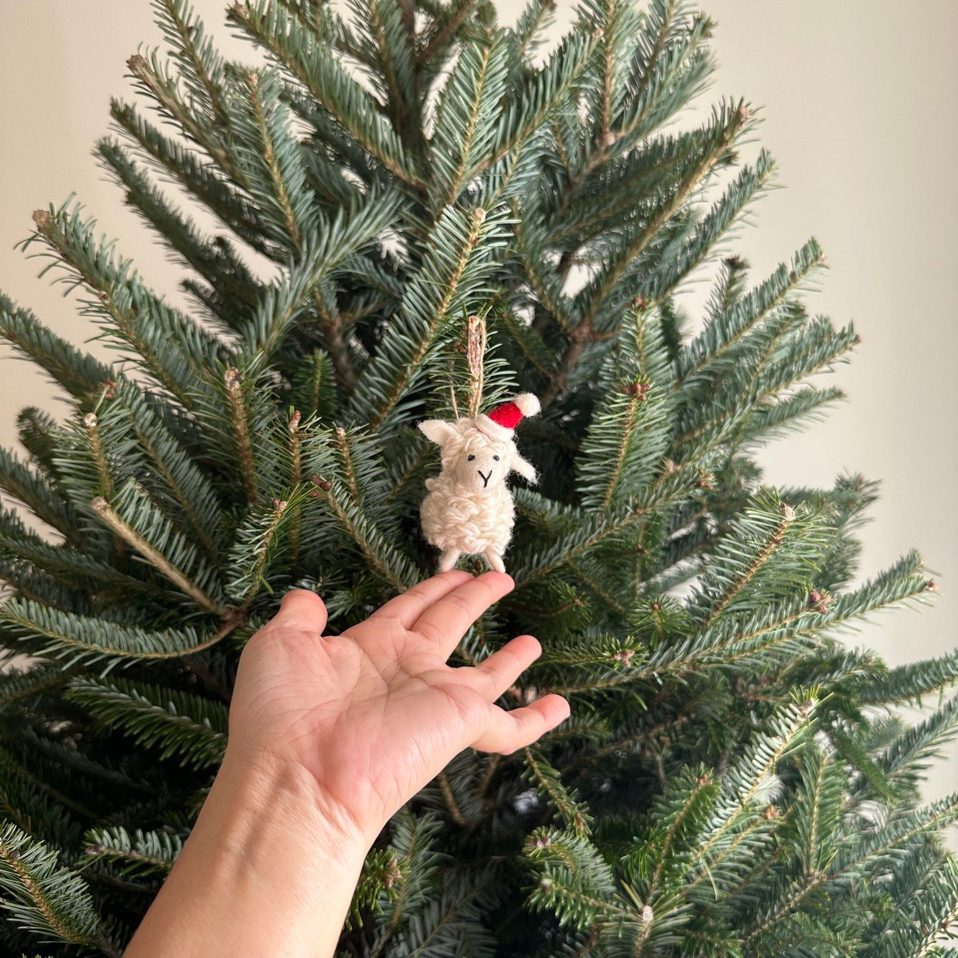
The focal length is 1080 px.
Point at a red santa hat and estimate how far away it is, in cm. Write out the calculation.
Location: (508, 416)
Edges: (481, 431), (538, 400)
Apparent size = sqrt((538 - 481)^2 + (431 - 400)^2) = 65 px
Actual size ≈ 2.6 cm
Distance = focal length * actual size / apparent size = 1080 * 2.6 / 65 = 43.2 cm
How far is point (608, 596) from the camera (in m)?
0.472
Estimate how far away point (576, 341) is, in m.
0.524
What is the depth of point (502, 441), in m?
0.434
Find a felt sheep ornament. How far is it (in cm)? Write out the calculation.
Location: (474, 483)
Edges: (445, 571), (497, 406)
Apparent size = sqrt((497 - 445)^2 + (571 - 406)^2) = 173 px
Actual size ≈ 7.0 cm
Distance = focal length * actual size / apparent size = 1080 * 7.0 / 173 = 43.7 cm
